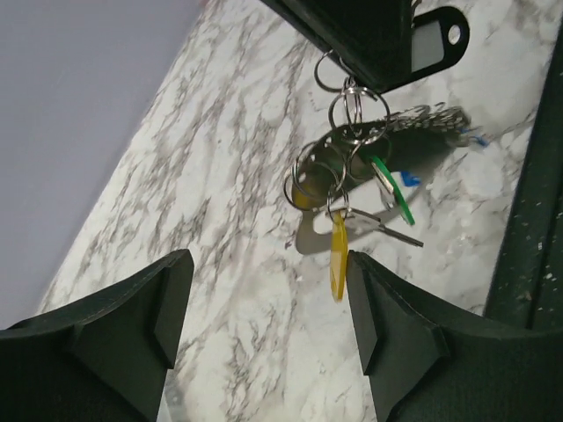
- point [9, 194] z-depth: 60.3 cm
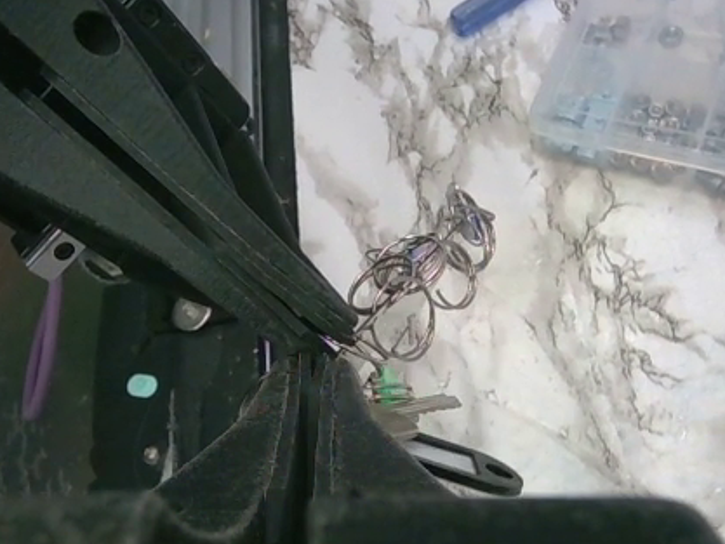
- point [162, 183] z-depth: 14.3 cm
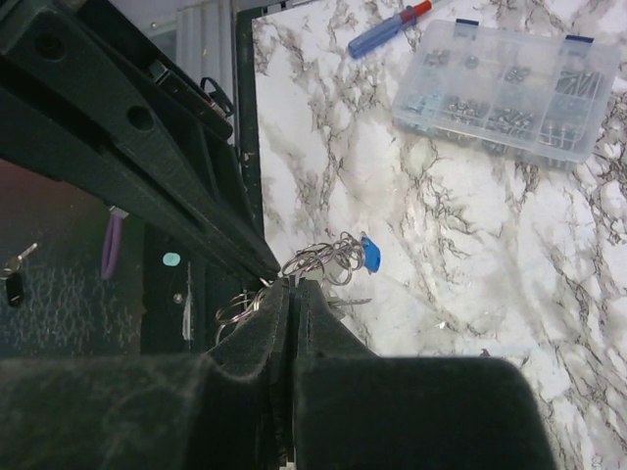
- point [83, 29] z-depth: 12.5 cm
